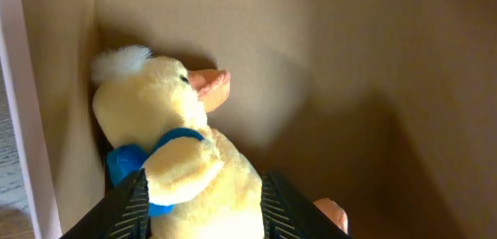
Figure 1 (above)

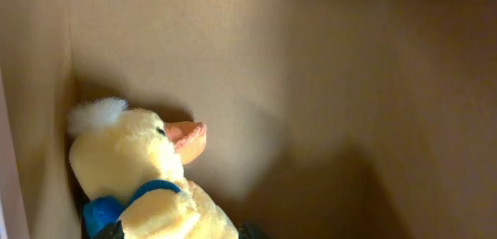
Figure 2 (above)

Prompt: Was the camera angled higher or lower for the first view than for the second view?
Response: Lower.

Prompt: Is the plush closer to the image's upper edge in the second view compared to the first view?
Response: No.

